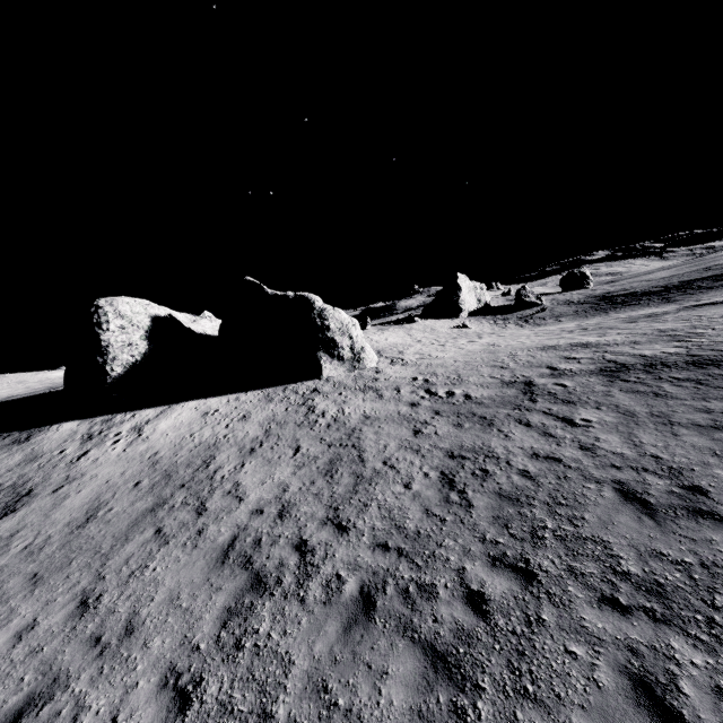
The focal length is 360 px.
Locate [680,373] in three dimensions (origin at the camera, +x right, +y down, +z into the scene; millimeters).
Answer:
(11656, 433, 13203)

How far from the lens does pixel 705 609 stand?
5.06 meters

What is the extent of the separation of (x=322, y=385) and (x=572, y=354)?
14229 mm

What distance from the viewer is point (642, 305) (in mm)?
41656

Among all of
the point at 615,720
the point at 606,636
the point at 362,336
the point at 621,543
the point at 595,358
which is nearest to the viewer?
the point at 615,720

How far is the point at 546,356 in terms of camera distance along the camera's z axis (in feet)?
66.8

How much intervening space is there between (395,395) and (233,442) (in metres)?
7.93

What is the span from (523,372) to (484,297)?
49564mm

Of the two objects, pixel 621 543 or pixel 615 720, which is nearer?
pixel 615 720

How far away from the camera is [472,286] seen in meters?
62.5

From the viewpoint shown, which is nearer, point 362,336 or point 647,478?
point 647,478

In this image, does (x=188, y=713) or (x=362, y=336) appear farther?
(x=362, y=336)

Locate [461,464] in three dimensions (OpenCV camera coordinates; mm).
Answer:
(2891, 2989, 10453)

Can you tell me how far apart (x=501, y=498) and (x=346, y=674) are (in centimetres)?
494

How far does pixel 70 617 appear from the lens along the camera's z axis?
7.70 meters

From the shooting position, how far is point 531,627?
5.39m

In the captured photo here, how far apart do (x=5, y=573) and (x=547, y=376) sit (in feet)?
64.9

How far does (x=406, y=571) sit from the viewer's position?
7031 mm

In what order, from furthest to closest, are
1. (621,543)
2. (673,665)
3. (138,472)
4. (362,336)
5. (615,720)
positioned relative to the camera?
(362,336) > (138,472) > (621,543) > (673,665) > (615,720)

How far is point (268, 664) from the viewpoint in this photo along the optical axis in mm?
5781

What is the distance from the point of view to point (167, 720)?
5266 mm

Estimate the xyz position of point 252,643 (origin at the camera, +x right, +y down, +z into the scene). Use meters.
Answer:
(-1.87, 4.85, 6.21)

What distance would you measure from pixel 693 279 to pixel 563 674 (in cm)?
5932
